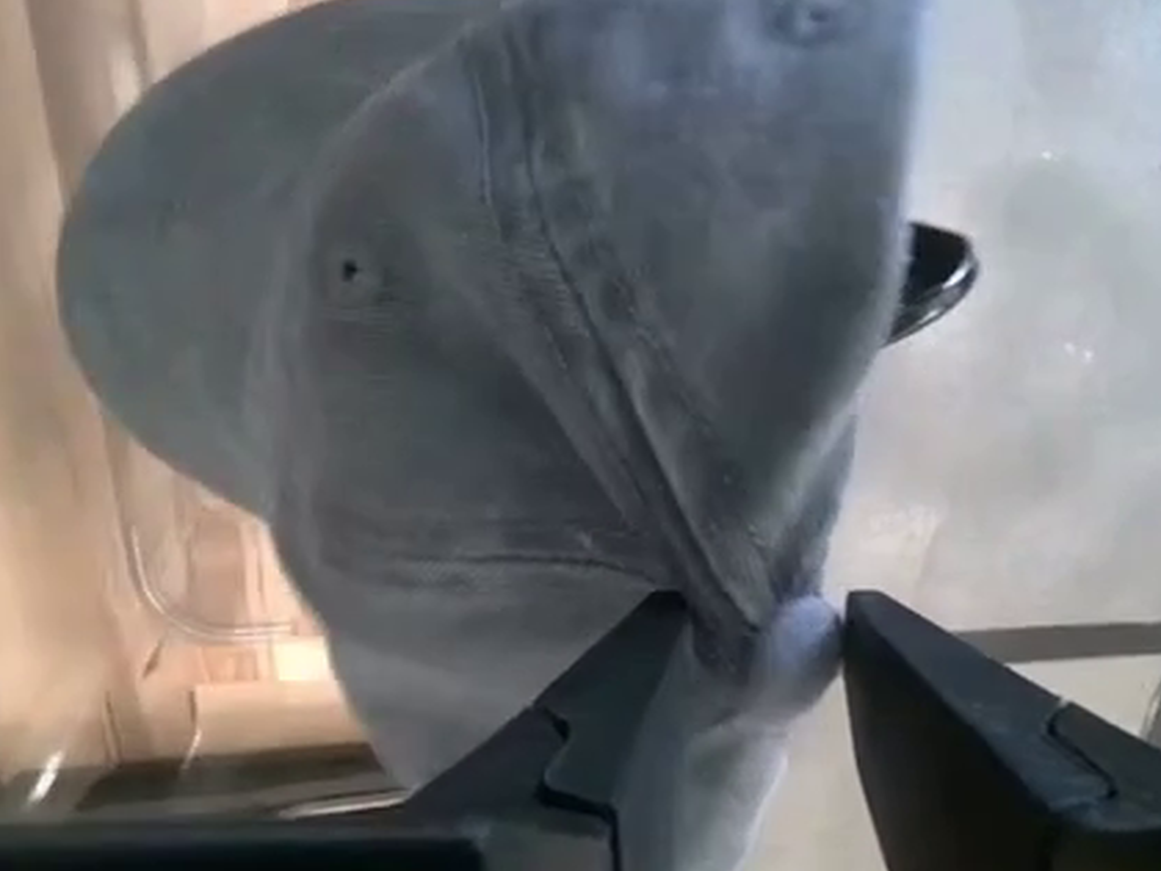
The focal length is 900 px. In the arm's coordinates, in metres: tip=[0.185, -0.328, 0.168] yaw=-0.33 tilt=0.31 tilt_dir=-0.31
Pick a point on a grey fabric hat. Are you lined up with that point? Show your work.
Grey fabric hat: pixel (485, 250)
Going straight down, the gripper lands at: (775, 624)
Error right in the image ≈ -0.029 m
Error up in the image ≈ 0.043 m
Image right, in the arm's axes = (cos(yaw), sin(yaw)) = (cos(-0.33), sin(-0.33)) = (0.946, -0.324)
Image up, in the arm's axes = (-sin(yaw), cos(yaw)) = (0.324, 0.946)
Move = error right × image right + error up × image up = -0.029 × (0.946, -0.324) + 0.043 × (0.324, 0.946) = (-0.014, 0.050) m
Goal = tip + move = (0.185, -0.328) + (-0.014, 0.050) = (0.171, -0.278) m
Length of the move = √((-0.014)² + 0.050²) = 0.052 m
Lined up (within 0.02 m)? 0.052 ≥ 0.02, so no
